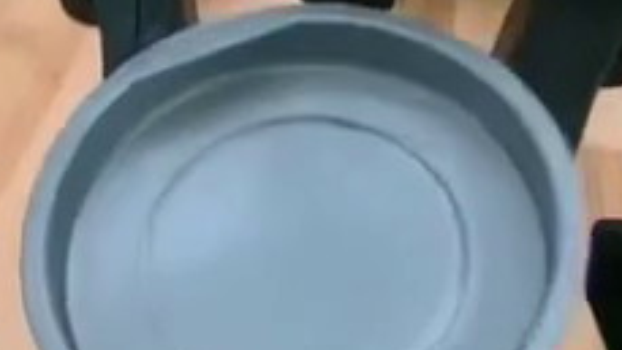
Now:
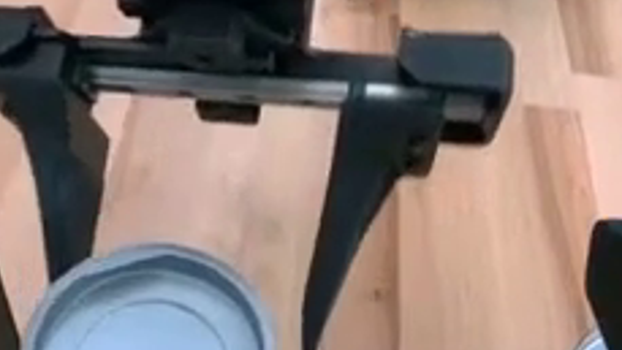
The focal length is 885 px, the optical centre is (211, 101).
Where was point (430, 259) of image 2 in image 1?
hidden
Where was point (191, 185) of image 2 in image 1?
hidden
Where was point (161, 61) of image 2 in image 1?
moved
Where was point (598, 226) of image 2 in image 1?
on the gripper
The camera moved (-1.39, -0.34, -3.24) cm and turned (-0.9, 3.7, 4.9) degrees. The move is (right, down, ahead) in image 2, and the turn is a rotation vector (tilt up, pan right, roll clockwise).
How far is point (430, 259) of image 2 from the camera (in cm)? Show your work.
Same point in image 1: hidden, so can't triangulate
Depth: about 39.0 cm
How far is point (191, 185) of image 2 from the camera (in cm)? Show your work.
Same point in image 1: hidden, so can't triangulate
Depth: about 41.8 cm
